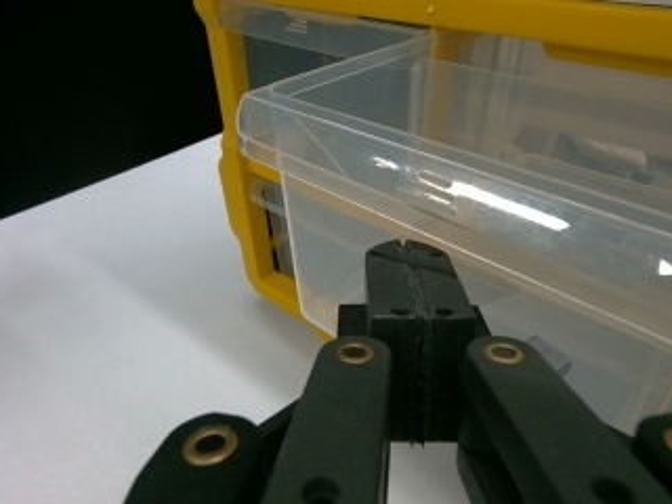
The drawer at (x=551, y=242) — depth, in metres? 0.085m.
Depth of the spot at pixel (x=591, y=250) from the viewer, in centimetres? 8.1cm.
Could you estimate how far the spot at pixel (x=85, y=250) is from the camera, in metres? 0.408m.
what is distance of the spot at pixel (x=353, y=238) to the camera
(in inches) 6.4in.
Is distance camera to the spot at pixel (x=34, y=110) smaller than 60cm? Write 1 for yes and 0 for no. 0
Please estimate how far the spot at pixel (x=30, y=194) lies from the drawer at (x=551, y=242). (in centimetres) 125.7cm.
